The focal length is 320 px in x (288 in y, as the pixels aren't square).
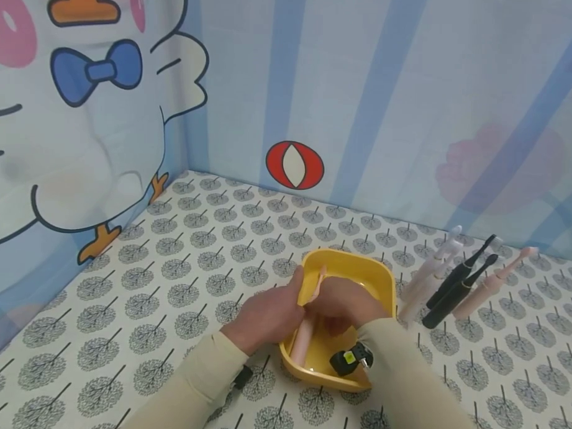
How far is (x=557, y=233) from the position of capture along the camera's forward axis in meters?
0.693

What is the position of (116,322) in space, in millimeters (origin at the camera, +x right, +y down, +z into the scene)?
(-252, 179, 493)

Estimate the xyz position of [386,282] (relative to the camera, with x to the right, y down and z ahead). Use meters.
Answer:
(0.178, 0.134, 0.556)

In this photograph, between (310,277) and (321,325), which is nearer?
(321,325)

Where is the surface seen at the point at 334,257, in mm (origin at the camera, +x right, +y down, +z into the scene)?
(87, 86, 569)

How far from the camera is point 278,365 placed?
47.0 centimetres

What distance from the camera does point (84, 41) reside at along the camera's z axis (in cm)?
42.3

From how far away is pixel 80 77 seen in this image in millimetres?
435

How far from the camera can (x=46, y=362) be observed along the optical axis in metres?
0.442

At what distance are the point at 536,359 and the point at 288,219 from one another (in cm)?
53.6

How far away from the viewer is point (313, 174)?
756 millimetres

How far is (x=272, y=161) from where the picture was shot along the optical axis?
768 mm

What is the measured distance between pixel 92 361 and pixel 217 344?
0.649ft

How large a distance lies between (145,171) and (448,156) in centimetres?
61.4

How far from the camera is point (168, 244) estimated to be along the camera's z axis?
624 millimetres

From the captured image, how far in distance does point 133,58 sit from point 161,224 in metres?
0.325

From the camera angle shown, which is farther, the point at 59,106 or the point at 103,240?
the point at 103,240

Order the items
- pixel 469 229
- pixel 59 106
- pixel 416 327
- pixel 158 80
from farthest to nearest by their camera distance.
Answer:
pixel 469 229
pixel 158 80
pixel 416 327
pixel 59 106

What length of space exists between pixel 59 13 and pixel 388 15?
45.2 cm

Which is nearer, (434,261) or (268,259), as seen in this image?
(434,261)

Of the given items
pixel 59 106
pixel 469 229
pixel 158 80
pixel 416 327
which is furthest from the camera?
pixel 469 229

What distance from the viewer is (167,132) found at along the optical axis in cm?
71.5

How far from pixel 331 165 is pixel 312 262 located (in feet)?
0.918
